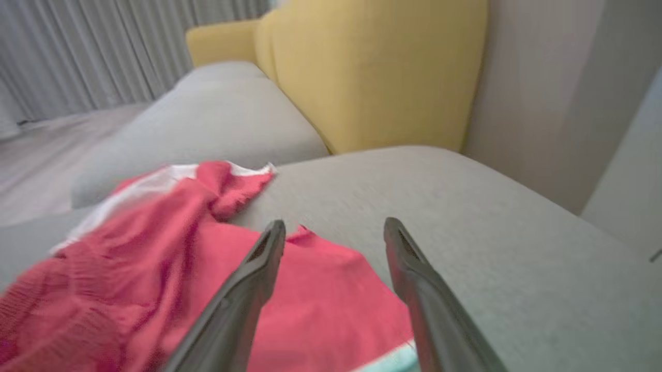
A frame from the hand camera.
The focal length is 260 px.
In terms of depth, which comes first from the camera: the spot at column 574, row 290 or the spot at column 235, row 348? The spot at column 235, row 348
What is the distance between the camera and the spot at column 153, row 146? ~561 millimetres
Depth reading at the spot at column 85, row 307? ~141 millimetres
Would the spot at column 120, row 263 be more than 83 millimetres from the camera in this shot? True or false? True
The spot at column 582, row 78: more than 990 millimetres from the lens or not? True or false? False
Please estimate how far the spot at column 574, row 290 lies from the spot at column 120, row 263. ~339 millimetres
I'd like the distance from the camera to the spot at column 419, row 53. ~474 millimetres
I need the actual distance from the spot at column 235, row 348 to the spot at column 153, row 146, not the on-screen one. ~646 millimetres
